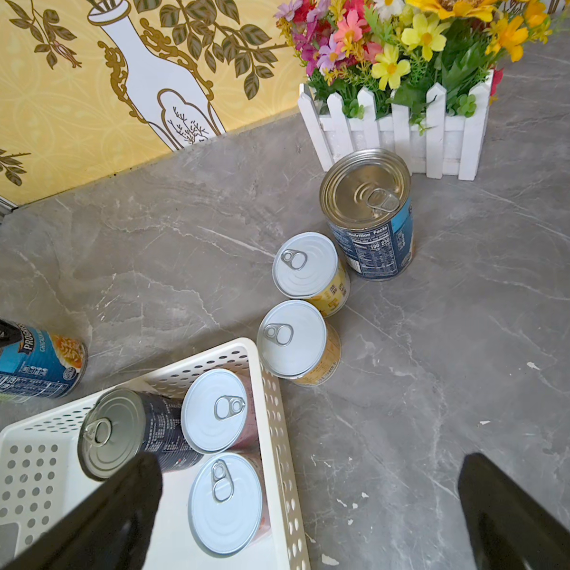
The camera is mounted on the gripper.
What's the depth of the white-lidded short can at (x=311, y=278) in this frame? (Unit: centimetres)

34.3 centimeters.

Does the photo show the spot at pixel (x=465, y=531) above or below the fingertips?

Below.

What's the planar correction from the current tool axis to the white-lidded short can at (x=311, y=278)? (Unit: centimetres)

0.8 centimeters right, then 5.8 centimeters down.

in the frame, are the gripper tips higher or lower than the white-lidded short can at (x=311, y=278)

Lower.

